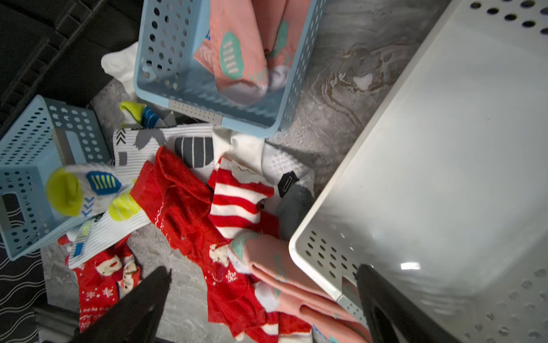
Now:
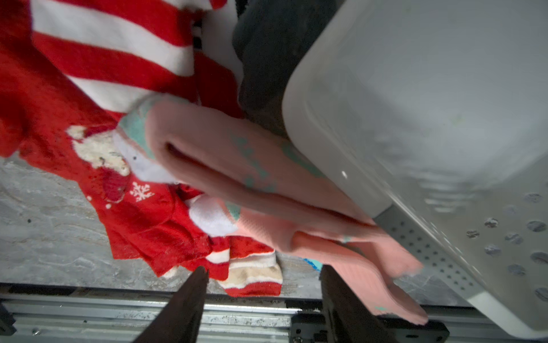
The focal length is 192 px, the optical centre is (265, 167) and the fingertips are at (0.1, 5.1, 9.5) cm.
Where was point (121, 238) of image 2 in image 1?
[216, 306]
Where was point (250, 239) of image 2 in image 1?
[292, 319]
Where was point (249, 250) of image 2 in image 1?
[292, 328]
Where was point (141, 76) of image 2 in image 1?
[240, 223]
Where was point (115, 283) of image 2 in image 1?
out of view
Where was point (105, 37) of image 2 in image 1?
[230, 212]
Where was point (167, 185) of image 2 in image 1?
[245, 274]
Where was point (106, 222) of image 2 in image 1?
[210, 293]
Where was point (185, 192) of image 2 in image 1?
[252, 278]
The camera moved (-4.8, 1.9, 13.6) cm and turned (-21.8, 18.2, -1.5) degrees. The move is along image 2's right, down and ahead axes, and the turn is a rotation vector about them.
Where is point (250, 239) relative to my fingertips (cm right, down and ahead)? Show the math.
Same point in image 1: (292, 319)
Lens distortion: small
Corrected for the turn = (292, 319) rotated by (21.8, -18.2, 1.5) degrees = (228, 224)
Disparity in x = 228 − 250 = -22 px
Pixels from centre = 228 − 265 = -37 px
Depth = (focal length × move right − pixels from centre × move ahead) / disparity = (192 × (-4.8) − (-37) × 13.6) / (-22) = (-921.6 − (-503.2)) / (-22) = -418.4 / (-22) = 19.0 cm
Right of the camera ≈ -1.5 cm
Down from the camera ≈ 6.6 cm
Offset = (right, down, depth) − fingertips = (-1.5, 6.6, 19.0) − (0.1, 5.1, 9.5) = (-1.6, 1.5, 9.5) cm
Between the fingers? no
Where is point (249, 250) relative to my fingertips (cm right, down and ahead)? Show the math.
Same point in image 1: (292, 328)
Lens distortion: small
Corrected for the turn = (292, 328) rotated by (21.8, -18.2, 1.5) degrees = (228, 230)
Disparity in x = 228 − 249 = -21 px
Pixels from centre = 228 − 265 = -37 px
Depth = (focal length × move right − pixels from centre × move ahead) / disparity = (192 × (-4.8) − (-37) × 13.6) / (-21) = (-921.6 − (-503.2)) / (-21) = -418.4 / (-21) = 19.9 cm
Right of the camera ≈ -1.7 cm
Down from the camera ≈ 8.0 cm
Offset = (right, down, depth) − fingertips = (-1.7, 8.0, 19.9) − (0.1, 5.1, 9.5) = (-1.8, 2.9, 10.4) cm
Between the fingers? no
